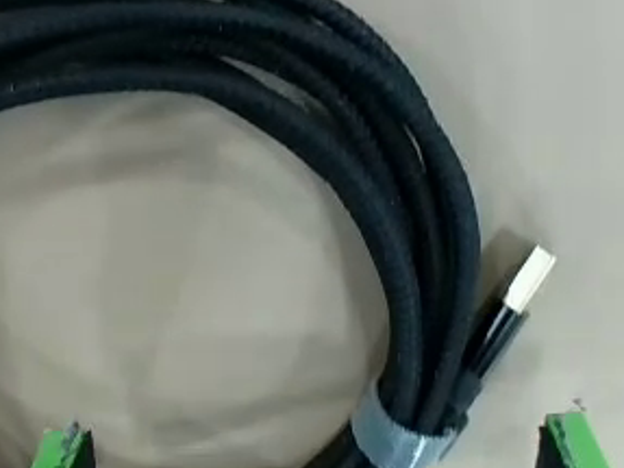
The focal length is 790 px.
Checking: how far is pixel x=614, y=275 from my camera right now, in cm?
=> Around 15.1cm
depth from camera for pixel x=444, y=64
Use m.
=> Around 0.136m
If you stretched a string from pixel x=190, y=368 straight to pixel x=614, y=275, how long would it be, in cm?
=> Around 8.8cm
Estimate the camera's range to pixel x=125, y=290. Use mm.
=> Around 150mm
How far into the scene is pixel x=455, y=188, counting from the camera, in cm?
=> Around 13.0cm
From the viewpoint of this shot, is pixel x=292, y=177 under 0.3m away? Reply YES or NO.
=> YES
